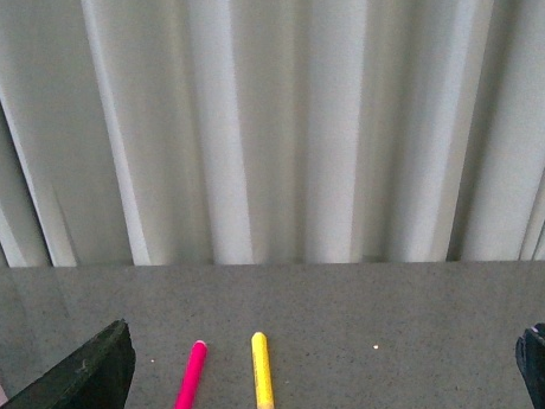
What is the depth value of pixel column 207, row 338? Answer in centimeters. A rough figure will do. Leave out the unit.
53
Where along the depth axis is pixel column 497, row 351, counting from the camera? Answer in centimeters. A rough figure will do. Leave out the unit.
50
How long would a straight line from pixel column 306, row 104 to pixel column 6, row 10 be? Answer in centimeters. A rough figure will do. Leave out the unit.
35
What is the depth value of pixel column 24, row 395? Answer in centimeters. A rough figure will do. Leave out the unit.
7
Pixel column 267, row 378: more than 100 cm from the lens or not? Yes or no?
No
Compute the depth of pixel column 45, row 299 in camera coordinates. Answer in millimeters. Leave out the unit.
606
